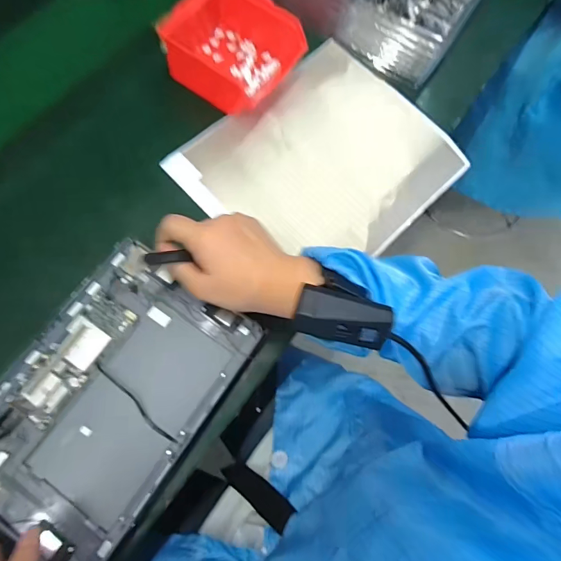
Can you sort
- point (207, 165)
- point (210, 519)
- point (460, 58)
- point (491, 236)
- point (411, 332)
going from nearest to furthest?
1. point (411, 332)
2. point (207, 165)
3. point (210, 519)
4. point (460, 58)
5. point (491, 236)

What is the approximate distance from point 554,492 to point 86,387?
335mm

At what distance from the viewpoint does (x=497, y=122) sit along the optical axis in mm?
847

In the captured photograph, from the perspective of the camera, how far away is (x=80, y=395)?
1.133ft

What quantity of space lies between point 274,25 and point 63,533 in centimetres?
56.5

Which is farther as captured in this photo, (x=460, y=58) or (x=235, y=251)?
(x=460, y=58)

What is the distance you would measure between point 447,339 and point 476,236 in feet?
3.846

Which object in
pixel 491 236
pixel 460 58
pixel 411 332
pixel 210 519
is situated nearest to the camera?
pixel 411 332

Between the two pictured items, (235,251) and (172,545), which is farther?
(172,545)

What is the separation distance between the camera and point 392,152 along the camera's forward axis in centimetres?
49.4

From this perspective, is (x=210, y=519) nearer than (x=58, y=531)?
No

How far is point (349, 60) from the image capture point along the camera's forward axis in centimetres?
52.1

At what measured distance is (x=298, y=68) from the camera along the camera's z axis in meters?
0.503

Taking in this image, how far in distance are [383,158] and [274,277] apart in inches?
9.82

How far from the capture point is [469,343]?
12.23 inches

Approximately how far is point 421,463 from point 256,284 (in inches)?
7.25

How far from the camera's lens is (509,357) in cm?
30.2

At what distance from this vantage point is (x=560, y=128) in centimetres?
79.7

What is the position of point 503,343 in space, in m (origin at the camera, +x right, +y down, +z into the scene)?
(0.160, 0.046, 0.305)

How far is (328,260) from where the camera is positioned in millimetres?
333

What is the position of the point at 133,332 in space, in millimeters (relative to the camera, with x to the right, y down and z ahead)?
(-140, 49, 370)

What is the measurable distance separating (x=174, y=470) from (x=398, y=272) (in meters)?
0.256

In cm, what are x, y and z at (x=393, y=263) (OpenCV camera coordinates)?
(9.2, -1.4, 33.6)
